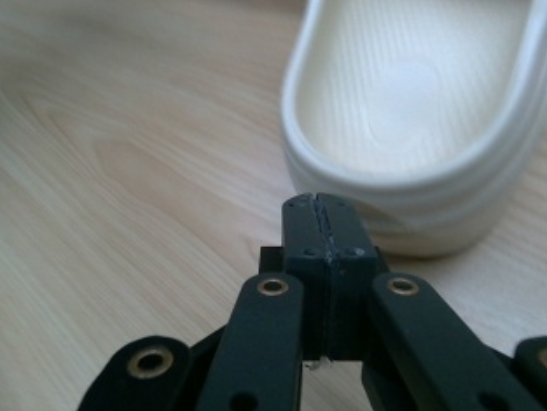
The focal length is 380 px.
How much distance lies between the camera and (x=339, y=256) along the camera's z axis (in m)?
0.08

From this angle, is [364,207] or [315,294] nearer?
[315,294]

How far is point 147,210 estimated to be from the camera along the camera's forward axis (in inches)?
7.47

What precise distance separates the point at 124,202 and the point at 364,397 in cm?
14.5

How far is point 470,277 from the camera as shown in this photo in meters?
0.13

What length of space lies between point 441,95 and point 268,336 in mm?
123

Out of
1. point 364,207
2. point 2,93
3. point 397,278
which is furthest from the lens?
point 2,93

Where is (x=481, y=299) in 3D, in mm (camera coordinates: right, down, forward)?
(69, 31, 124)

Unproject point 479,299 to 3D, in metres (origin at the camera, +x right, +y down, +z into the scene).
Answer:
(0.069, 0.032, 0.124)

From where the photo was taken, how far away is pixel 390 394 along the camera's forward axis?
6.4 centimetres

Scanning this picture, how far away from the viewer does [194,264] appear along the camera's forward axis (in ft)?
0.54

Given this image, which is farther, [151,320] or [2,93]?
[2,93]

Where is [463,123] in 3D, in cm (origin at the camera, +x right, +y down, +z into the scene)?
(6.6, -2.9, 13.0)

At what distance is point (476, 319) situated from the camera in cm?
12.2

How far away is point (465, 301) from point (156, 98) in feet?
0.65

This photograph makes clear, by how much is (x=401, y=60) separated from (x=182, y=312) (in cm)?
13.9

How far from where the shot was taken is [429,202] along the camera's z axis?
9.9 centimetres

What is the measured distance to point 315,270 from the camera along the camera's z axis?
7.8 centimetres

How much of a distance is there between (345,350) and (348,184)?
0.04 meters

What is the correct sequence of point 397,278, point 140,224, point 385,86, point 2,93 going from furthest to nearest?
point 2,93
point 140,224
point 385,86
point 397,278

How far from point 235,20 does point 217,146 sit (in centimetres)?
10.6

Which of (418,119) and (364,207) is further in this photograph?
(418,119)

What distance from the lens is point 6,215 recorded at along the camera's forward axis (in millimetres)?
221
